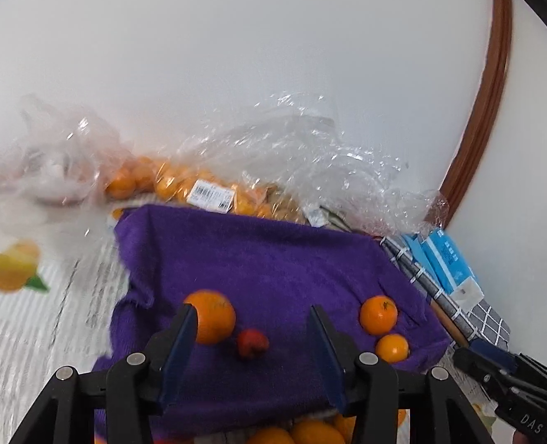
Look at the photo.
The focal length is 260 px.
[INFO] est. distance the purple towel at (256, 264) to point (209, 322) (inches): 5
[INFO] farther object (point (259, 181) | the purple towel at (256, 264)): point (259, 181)
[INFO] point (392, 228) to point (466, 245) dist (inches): 14
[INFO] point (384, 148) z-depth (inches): 20
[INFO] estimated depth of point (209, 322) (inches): 6
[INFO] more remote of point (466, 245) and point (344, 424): point (466, 245)
